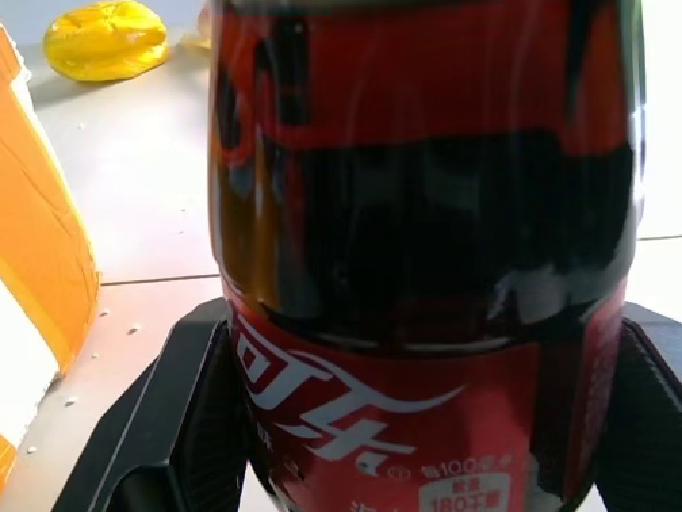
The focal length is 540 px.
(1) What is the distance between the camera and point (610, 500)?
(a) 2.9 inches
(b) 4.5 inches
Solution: a
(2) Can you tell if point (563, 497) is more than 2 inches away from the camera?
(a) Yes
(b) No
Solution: a
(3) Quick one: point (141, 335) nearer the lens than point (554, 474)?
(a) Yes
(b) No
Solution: b
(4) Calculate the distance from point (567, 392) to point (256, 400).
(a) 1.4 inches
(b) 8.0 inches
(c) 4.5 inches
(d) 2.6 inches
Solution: a
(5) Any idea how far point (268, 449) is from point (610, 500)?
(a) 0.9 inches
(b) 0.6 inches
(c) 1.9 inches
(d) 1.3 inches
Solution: c
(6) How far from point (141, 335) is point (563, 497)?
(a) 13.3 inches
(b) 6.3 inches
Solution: b
